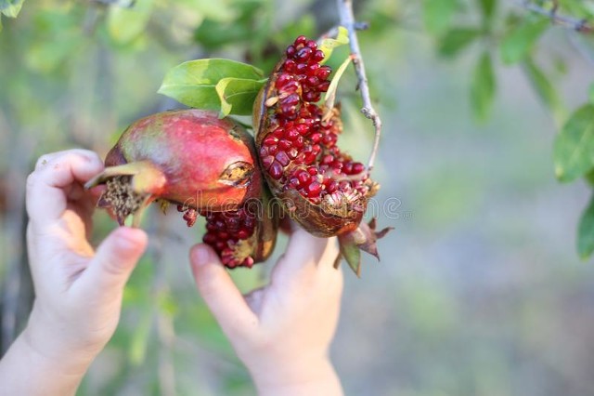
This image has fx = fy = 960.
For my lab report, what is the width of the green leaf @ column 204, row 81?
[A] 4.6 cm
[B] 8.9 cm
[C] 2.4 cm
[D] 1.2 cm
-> [C] 2.4 cm
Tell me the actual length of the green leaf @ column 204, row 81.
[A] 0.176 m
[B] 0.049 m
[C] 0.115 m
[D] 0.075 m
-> [B] 0.049 m
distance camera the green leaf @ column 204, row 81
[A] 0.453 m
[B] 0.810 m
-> [A] 0.453 m
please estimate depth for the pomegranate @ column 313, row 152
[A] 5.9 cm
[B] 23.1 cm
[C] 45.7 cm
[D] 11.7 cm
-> [C] 45.7 cm
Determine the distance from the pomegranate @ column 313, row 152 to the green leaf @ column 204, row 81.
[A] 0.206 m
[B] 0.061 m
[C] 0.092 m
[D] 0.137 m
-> [B] 0.061 m
